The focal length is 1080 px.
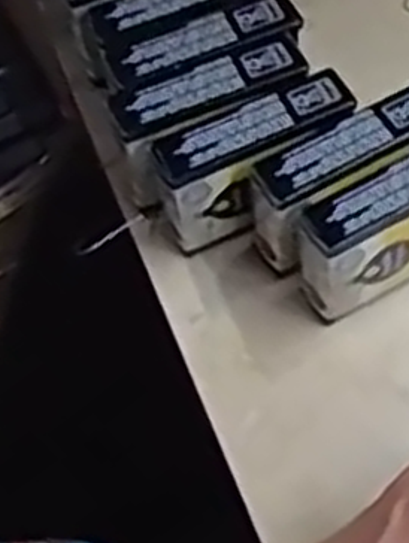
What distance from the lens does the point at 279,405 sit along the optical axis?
15.51 inches

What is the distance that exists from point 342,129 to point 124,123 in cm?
7.7

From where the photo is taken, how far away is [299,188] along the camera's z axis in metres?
0.37

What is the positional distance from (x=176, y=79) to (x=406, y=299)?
11.7cm

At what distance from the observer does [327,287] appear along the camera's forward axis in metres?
0.37

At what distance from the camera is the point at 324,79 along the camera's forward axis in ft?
1.26

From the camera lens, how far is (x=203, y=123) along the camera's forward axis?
0.38 meters

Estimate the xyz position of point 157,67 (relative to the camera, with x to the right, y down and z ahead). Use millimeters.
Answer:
(-17, -74, 389)

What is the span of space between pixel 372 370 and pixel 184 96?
0.12 m

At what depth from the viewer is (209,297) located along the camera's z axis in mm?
414

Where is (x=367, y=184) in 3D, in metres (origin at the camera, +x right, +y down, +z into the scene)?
(0.055, -0.030, 0.364)

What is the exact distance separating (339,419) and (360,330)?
0.04 metres

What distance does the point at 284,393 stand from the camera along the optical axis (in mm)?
396

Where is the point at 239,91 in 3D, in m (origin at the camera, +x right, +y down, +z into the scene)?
(0.013, -0.064, 0.384)

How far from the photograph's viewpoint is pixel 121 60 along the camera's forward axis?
39.1 centimetres

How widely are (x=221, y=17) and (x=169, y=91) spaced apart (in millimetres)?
38

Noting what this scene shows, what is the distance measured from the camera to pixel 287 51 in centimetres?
39.0
